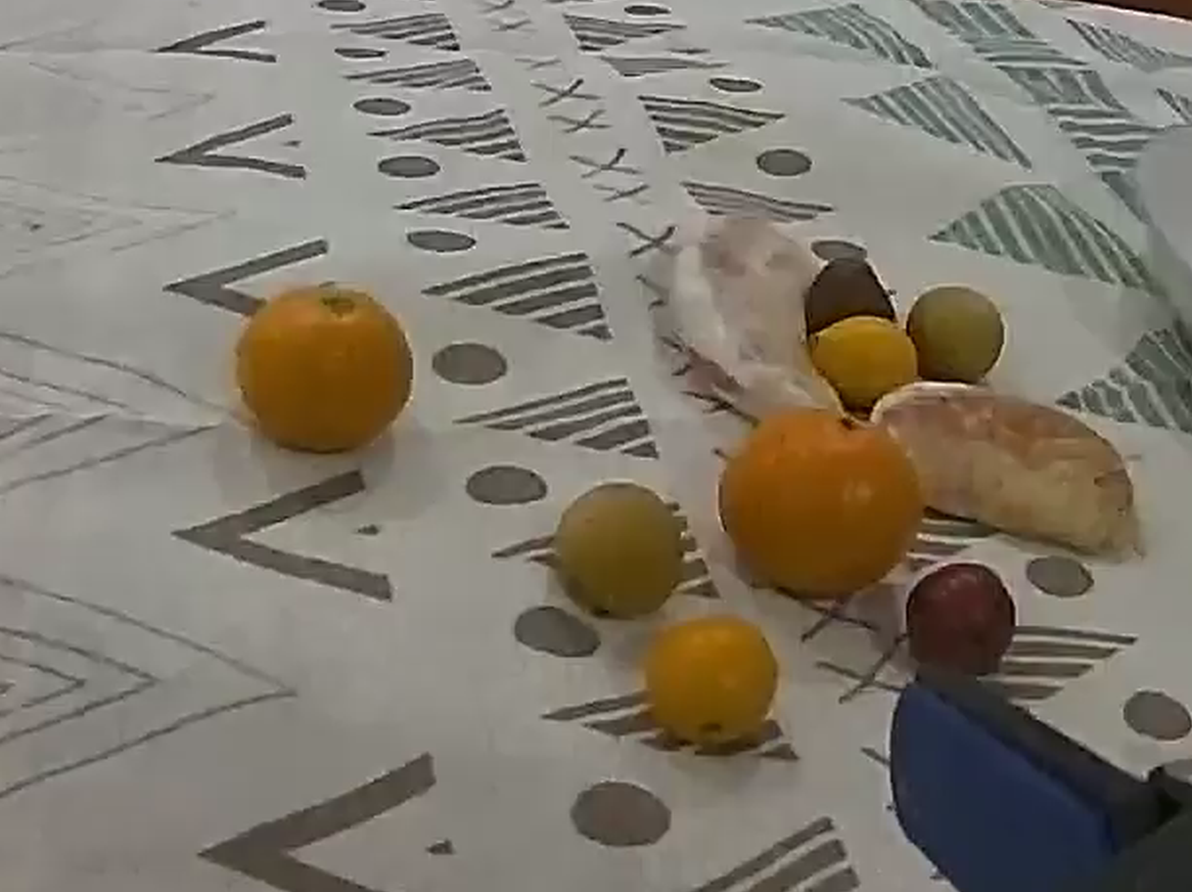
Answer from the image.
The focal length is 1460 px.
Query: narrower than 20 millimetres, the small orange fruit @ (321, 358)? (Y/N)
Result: N
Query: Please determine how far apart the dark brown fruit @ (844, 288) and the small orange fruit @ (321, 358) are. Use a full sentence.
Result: The distance separating the dark brown fruit @ (844, 288) and the small orange fruit @ (321, 358) is roughly 150 millimetres.
